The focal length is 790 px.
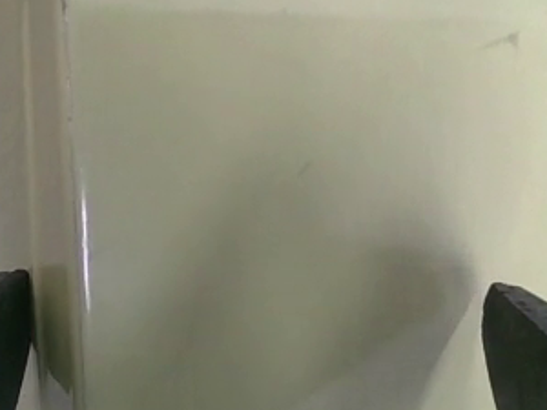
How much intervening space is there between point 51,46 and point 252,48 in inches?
1.25

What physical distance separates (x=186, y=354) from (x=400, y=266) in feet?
0.14

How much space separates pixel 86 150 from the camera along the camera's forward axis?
0.385ft

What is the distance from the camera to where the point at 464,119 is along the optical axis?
150 millimetres

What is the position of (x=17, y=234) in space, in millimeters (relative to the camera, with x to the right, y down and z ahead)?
(-50, 6, 154)

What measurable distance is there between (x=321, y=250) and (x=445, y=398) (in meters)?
0.04

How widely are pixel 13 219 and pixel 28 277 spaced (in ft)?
0.05

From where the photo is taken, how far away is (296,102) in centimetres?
13.3

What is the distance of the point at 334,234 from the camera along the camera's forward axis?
14.0cm

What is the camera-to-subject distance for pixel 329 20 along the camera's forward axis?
134 mm

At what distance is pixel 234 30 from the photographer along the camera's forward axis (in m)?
0.13

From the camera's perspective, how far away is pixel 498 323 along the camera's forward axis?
0.457 feet

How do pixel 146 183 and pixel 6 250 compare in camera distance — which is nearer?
pixel 146 183

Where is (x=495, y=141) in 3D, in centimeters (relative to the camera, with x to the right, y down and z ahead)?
(4.3, -1.2, 15.4)

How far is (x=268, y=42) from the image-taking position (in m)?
0.13

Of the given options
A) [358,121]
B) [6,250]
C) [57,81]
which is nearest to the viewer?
[57,81]

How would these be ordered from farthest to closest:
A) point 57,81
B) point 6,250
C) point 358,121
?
point 6,250
point 358,121
point 57,81

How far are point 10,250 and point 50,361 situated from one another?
3.7 centimetres

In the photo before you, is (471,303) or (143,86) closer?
(143,86)

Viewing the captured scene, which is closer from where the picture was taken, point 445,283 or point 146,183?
point 146,183

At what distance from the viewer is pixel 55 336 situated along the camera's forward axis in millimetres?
131

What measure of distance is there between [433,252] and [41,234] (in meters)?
0.07

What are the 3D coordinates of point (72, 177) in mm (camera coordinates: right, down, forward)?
(-30, -4, 117)
